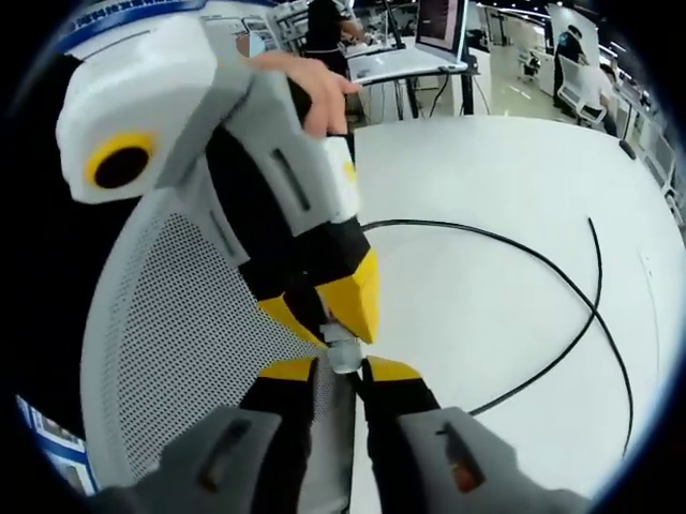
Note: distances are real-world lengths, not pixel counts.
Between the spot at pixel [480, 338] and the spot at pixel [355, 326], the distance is 182mm.
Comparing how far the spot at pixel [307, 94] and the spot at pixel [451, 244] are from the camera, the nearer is the spot at pixel [307, 94].
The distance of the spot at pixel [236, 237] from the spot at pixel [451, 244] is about 255mm.
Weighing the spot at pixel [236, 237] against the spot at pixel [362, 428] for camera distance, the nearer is the spot at pixel [236, 237].
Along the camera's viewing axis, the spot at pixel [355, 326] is 102mm out.
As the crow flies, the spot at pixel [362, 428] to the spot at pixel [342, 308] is 180mm.
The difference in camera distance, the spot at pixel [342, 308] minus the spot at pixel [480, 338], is -104mm.
